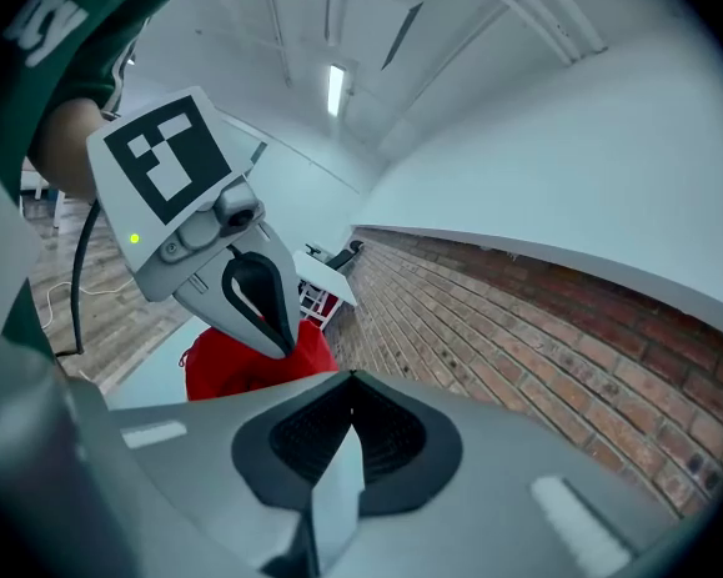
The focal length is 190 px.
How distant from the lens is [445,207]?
3.196ft

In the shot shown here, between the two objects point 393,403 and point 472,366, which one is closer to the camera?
point 393,403

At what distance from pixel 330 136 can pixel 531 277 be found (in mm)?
4472

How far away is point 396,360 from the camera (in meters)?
0.93

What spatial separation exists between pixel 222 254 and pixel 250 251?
0.071ft

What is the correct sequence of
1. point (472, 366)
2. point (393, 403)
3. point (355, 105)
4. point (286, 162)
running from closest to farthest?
1. point (393, 403)
2. point (472, 366)
3. point (355, 105)
4. point (286, 162)

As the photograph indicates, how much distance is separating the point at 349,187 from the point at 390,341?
363.3cm

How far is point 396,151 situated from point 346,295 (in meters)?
3.37

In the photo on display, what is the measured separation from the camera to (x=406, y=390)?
8.5 centimetres

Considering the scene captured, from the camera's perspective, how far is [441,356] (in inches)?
28.27

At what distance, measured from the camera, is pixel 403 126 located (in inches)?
97.53

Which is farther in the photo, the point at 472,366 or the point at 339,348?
the point at 339,348

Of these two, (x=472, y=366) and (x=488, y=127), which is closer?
(x=472, y=366)

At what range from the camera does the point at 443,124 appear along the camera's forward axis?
1773 mm

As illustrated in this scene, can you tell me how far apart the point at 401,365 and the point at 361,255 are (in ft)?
5.91

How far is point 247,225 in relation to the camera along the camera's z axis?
0.407 ft

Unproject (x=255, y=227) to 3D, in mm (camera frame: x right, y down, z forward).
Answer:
(-84, -48, 133)

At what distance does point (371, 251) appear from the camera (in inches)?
85.81

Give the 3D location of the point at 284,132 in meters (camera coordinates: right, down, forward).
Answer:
(-1.674, -3.383, 3.186)

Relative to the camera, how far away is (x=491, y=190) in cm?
69.2

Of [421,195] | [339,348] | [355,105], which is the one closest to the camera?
[421,195]

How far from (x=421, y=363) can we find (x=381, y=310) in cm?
57.3

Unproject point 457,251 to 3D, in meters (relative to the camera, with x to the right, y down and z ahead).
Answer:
(0.508, -0.194, 0.927)
